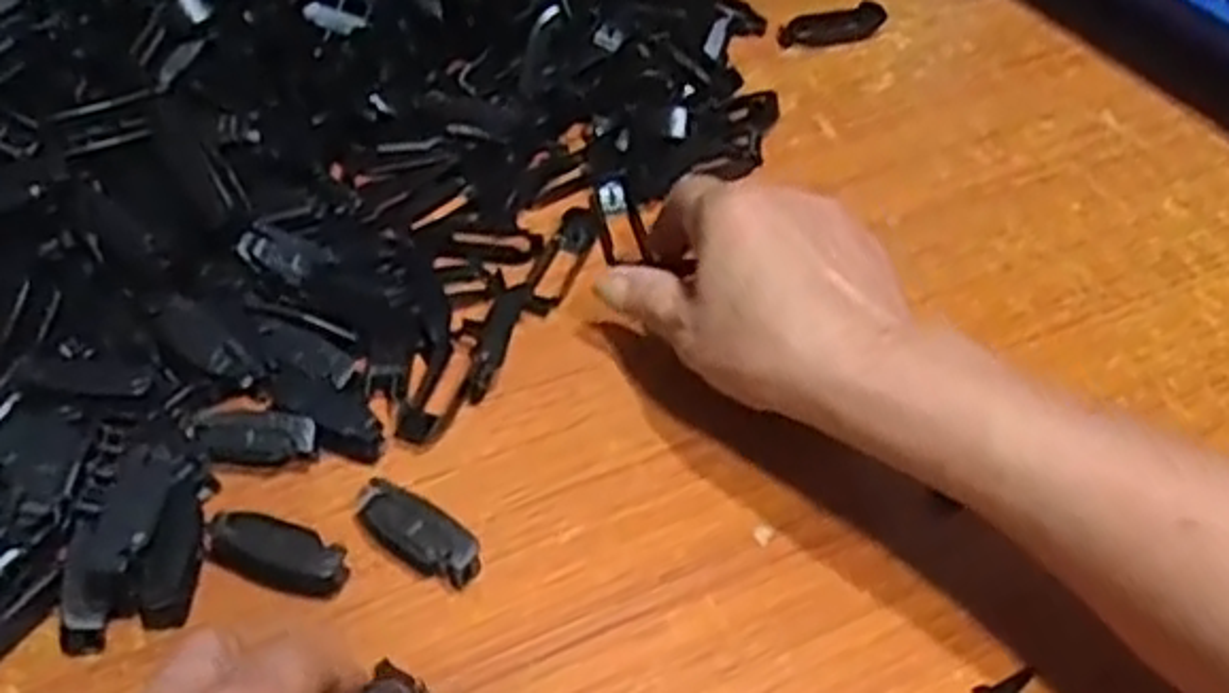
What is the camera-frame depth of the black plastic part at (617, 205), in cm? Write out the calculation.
Edges: (608, 179), (627, 264)
Actual span across the view: about 3.9 cm
Apparent span = sqrt((627 - 608)^2 + (264 - 179)^2) = 87 px
Focal length: about 1190 px
Distance = focal length * actual span / apparent span = 1190 * 3.9 / 87 = 53.3 cm
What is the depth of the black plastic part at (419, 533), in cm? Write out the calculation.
Edges: (360, 492), (477, 575)
Actual span across the view: about 5.0 cm
Apparent span = sqrt((477 - 360)^2 + (575 - 492)^2) = 143 px
Distance = focal length * actual span / apparent span = 1190 * 5.0 / 143 = 41.6 cm
